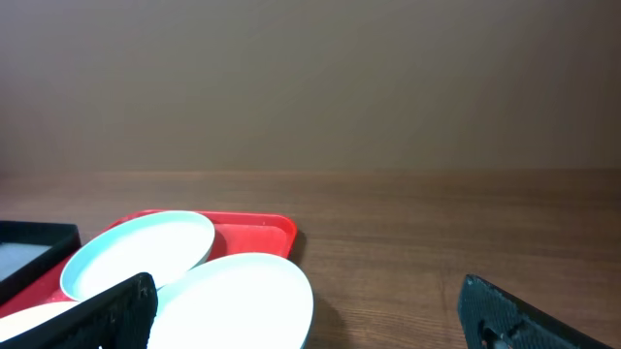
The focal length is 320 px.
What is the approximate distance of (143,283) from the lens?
0.288ft

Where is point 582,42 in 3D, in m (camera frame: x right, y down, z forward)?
(0.413, -0.197, 0.469)

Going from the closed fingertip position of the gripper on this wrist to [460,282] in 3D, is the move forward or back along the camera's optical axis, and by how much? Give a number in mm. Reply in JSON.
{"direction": "forward", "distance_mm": 242}

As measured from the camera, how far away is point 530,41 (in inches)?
18.92

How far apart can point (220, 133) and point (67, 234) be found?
316mm

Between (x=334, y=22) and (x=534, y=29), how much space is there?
30.5 centimetres

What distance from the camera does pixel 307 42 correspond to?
21.46 inches

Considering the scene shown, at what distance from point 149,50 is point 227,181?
0.296m

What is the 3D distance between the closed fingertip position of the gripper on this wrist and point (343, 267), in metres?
0.293

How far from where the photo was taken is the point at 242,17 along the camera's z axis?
549 mm

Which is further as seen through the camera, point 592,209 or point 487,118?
point 487,118

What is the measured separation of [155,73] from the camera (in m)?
0.628

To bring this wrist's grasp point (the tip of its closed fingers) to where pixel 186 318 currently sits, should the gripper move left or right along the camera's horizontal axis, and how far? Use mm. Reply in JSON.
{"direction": "left", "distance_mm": 122}

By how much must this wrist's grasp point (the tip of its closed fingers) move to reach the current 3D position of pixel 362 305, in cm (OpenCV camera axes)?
(5.6, 10.0, 22.4)

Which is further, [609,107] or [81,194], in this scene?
[81,194]

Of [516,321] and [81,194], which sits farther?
[81,194]

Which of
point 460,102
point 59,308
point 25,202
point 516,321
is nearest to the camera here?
point 516,321

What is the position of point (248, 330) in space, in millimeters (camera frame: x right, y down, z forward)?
(-56, 150, 299)

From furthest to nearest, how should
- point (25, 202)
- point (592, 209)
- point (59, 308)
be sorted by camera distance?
1. point (25, 202)
2. point (592, 209)
3. point (59, 308)

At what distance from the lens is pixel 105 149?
73.7cm

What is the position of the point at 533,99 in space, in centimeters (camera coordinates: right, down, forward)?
(37.2, -12.2, 51.4)

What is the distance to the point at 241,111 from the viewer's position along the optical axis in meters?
0.625

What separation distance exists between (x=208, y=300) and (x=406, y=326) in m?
0.203

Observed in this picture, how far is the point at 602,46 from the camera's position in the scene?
46.7cm

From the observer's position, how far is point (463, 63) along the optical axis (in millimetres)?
511

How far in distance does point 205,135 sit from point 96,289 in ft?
1.213

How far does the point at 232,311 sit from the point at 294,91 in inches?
15.76
